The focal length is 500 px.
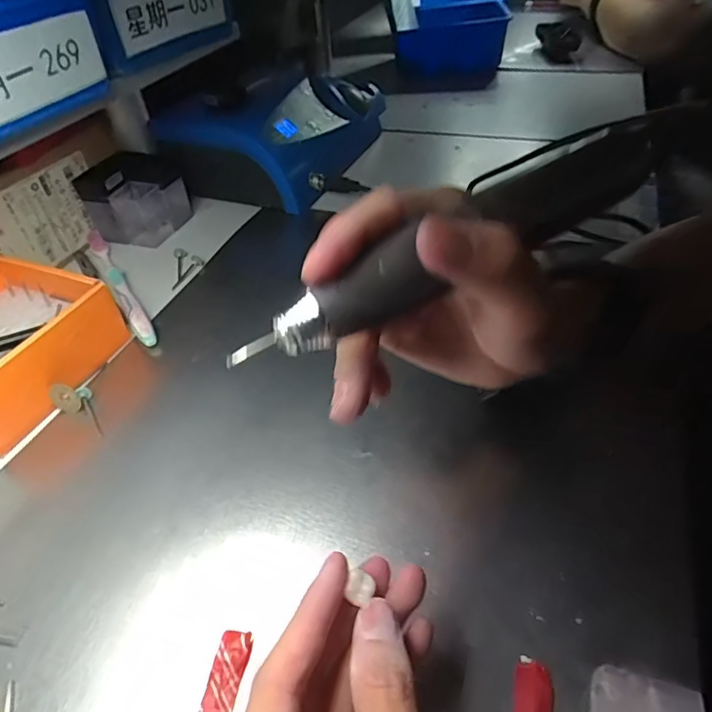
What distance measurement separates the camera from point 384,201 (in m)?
0.161

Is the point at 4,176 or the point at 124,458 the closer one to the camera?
the point at 124,458

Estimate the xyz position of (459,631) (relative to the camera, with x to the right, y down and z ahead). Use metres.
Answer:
(0.045, 0.119, 0.216)

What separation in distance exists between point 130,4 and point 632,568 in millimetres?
479

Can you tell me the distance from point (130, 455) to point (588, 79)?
80.1cm

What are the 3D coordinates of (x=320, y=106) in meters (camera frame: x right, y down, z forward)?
(-0.039, -0.270, 0.537)

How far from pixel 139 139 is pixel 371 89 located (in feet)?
0.939

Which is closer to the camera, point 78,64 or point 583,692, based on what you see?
point 583,692

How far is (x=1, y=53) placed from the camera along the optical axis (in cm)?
27.9

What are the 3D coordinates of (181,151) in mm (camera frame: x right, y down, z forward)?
(-170, -199, 484)

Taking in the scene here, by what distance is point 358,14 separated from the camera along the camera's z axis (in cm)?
102.4

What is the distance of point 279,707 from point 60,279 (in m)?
0.316

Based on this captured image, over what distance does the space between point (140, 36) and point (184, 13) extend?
49mm

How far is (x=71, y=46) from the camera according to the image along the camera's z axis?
1.027 feet

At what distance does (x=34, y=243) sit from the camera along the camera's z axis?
0.421 meters

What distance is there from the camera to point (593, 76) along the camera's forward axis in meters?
0.741

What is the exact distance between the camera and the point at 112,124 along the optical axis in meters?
0.469

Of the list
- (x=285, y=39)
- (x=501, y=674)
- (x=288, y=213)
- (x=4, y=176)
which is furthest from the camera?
(x=285, y=39)

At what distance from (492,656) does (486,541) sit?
48 mm

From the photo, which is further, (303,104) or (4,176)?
(303,104)

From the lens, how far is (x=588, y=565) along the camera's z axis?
0.235 m

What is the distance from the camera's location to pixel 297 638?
15.7cm

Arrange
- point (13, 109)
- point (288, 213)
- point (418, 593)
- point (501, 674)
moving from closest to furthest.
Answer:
point (418, 593)
point (501, 674)
point (13, 109)
point (288, 213)
